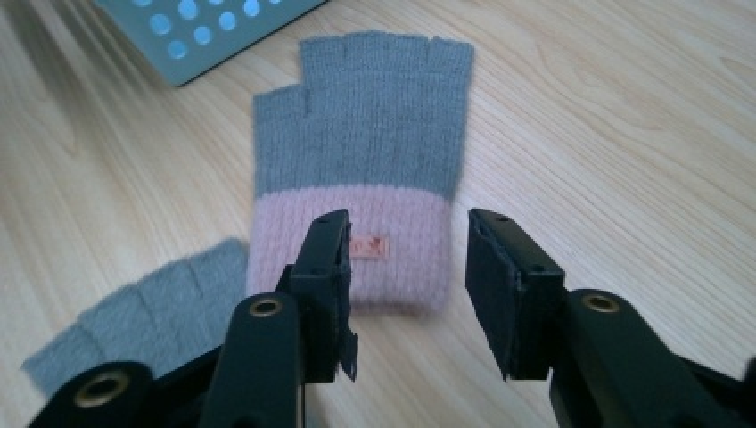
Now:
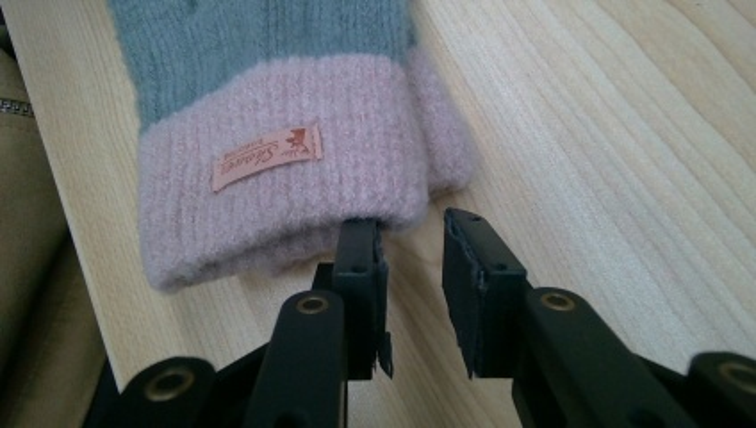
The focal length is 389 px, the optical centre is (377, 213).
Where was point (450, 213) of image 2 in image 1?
on the gripper
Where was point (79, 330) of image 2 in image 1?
out of view
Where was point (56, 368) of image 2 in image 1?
out of view
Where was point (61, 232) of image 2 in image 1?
out of view
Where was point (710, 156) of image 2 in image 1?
out of view
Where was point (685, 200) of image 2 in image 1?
out of view
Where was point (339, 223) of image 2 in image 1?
on the gripper
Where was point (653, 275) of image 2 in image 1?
out of view
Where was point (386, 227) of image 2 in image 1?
on the gripper
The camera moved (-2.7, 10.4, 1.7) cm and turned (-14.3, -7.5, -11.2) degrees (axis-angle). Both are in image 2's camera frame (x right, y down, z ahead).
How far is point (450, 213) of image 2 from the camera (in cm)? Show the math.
Match in image 1: it moves with the camera, so can't triangulate
Depth ~ 9.7 cm
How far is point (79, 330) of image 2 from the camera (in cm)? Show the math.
Match in image 1: out of view, so can't triangulate
Depth ~ 19.0 cm
